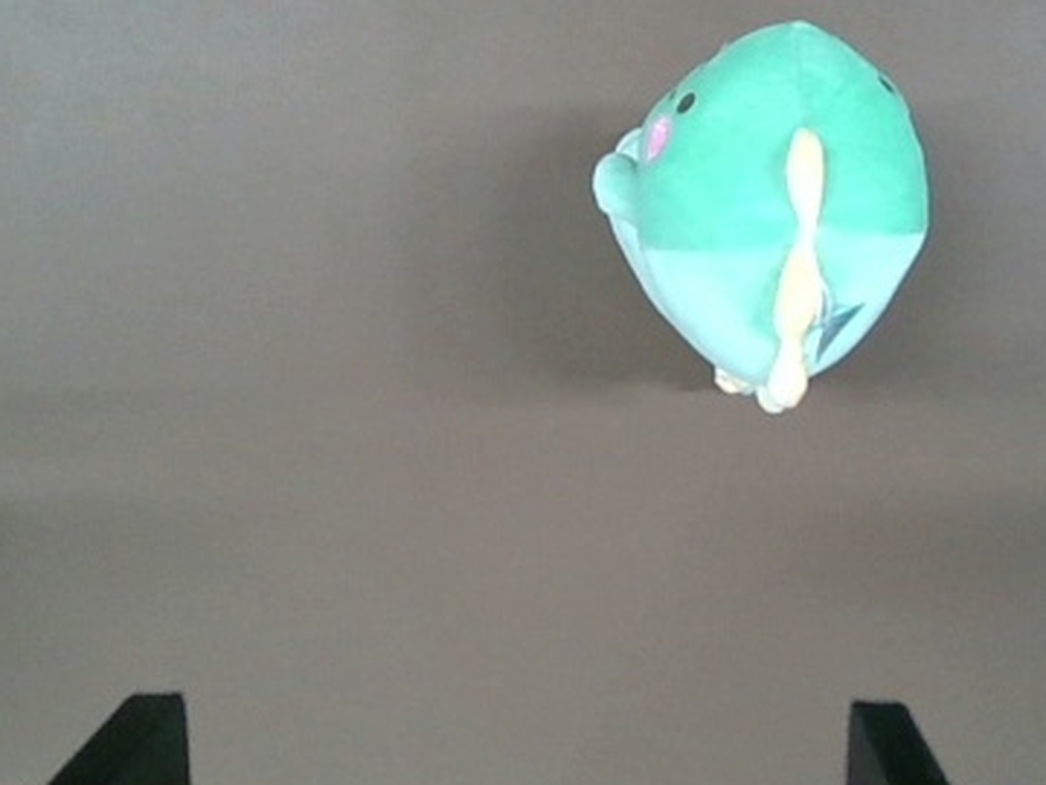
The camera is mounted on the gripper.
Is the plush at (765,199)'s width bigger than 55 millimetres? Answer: yes
